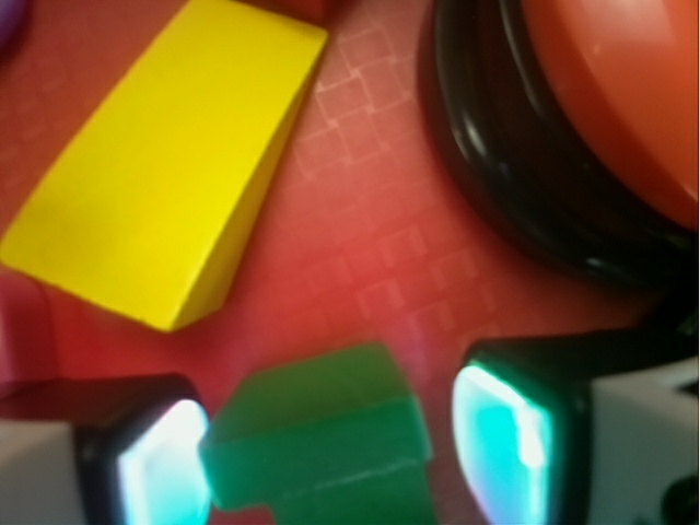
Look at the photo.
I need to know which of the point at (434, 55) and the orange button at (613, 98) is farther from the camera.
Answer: the point at (434, 55)
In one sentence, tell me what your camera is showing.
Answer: A yellow block, a green block and a shiny orange dome with a black rim are on a red textured surface, with my gripper's fingers at the bottom of the view.
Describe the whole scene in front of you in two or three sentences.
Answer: I'm looking closely at a red surface with a woven-looking texture. A yellow block is at the upper left, a rounded orange object with a glossy black ring is at the upper right, and a green block is near the bottom centre. My gripper's fingers, with bright teal glowing patches, are on either side of the green block.
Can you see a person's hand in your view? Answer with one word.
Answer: No
